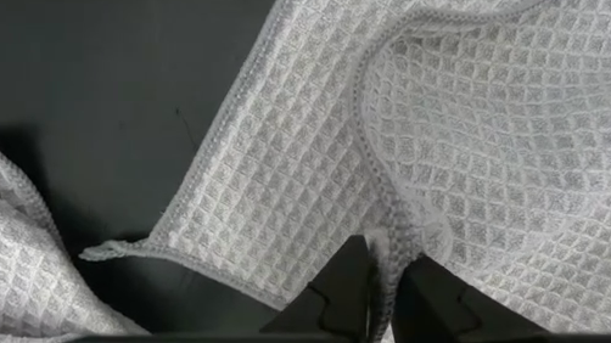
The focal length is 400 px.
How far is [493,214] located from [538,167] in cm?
2.3

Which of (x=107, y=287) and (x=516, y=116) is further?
(x=107, y=287)

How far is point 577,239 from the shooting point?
12.8cm

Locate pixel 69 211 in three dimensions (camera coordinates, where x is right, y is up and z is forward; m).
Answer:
(-0.095, -0.016, 0.166)

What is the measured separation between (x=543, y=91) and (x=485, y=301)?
9.7 centimetres

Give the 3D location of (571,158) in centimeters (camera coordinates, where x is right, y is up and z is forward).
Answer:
(8.8, 0.4, 12.2)

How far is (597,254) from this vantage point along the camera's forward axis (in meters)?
0.13

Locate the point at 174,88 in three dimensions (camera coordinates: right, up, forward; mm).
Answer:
(-49, 31, 155)

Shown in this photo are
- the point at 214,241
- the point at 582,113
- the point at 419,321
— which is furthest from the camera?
the point at 214,241

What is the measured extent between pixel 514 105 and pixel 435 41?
3.5 centimetres

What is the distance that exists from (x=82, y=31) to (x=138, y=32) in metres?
0.02

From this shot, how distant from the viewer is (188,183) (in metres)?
0.16

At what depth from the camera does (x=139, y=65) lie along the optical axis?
0.505 ft

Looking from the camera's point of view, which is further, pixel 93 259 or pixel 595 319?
pixel 93 259

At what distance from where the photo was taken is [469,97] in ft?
0.44

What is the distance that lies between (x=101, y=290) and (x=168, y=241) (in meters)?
0.04

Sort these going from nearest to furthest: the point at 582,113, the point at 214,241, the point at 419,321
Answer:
the point at 419,321 → the point at 582,113 → the point at 214,241

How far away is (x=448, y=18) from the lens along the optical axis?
0.13m

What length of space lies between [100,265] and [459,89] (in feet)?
0.52

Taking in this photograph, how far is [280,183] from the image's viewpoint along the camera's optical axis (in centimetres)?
14.9

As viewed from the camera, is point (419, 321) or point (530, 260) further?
point (530, 260)

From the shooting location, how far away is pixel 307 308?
0.213 ft

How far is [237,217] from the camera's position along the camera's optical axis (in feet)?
0.51
